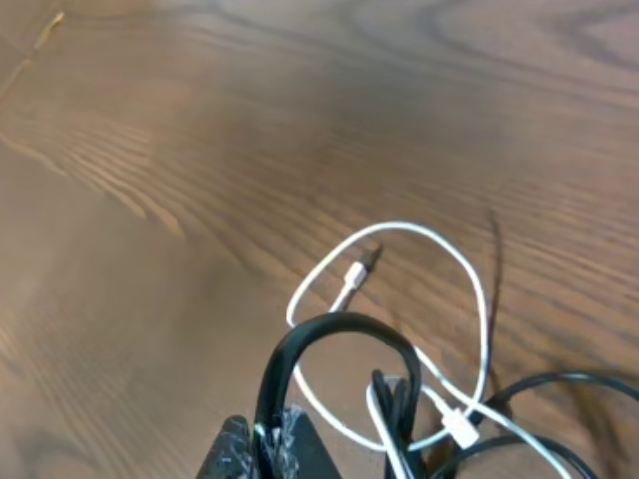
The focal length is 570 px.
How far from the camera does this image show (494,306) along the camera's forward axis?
1.086ft

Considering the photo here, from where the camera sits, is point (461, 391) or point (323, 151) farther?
point (323, 151)

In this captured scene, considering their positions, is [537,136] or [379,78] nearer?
[537,136]

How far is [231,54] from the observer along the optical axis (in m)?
0.566

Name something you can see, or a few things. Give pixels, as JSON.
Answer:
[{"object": "white cable", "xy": [483, 318]}]

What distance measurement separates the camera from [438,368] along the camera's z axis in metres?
0.326

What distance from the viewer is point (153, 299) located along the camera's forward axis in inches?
17.78

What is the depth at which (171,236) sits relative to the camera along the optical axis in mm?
478

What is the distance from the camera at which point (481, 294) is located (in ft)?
1.102

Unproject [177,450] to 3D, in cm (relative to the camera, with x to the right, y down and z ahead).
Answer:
(-9.7, 14.5, 37.3)

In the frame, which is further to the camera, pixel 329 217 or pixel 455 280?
pixel 329 217

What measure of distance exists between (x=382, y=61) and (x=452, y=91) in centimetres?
7.2

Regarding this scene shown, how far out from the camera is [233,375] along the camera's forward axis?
382 millimetres

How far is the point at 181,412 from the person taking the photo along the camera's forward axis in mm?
386

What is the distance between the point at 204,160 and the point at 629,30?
0.328m

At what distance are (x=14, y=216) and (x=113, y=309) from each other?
0.245 m

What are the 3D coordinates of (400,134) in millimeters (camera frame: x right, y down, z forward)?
(57, -76, 421)

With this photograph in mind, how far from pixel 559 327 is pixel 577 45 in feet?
0.635
